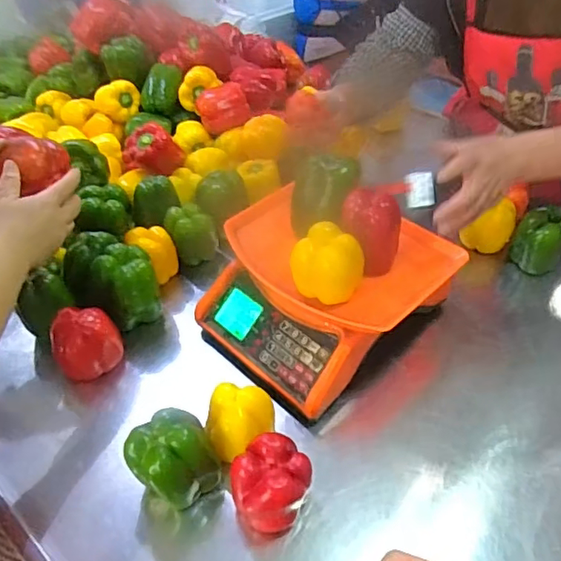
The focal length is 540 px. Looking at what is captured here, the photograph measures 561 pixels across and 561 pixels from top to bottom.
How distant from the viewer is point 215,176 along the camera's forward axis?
2.967 feet

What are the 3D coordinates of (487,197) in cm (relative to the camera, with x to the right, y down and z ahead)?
(25.2, -10.2, 65.7)

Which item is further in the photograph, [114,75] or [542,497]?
[114,75]

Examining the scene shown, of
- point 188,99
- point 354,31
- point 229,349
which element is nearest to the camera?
point 229,349

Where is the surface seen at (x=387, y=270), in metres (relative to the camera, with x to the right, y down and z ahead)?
(0.138, -0.013, 0.693)

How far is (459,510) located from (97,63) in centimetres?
112.1

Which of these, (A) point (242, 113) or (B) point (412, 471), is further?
(A) point (242, 113)

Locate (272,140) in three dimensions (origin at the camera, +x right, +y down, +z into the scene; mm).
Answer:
(-15, -261, 1008)

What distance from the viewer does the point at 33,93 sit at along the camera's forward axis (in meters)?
1.283

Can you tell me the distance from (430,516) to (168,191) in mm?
615

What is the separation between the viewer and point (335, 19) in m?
1.524

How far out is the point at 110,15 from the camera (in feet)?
3.789

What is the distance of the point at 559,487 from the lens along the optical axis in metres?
0.616

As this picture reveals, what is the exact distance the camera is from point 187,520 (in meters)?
0.615

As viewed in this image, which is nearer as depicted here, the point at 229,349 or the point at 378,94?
the point at 229,349

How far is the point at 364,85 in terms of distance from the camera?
0.995m

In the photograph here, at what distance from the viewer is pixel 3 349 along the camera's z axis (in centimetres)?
75.5

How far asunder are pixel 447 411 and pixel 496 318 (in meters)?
0.187

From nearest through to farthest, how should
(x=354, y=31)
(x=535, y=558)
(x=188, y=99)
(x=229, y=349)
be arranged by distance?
(x=535, y=558) → (x=229, y=349) → (x=188, y=99) → (x=354, y=31)

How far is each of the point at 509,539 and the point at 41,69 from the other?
1.414m

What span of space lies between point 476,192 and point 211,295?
380 mm

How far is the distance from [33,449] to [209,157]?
58.6cm

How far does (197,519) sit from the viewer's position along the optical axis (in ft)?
2.017
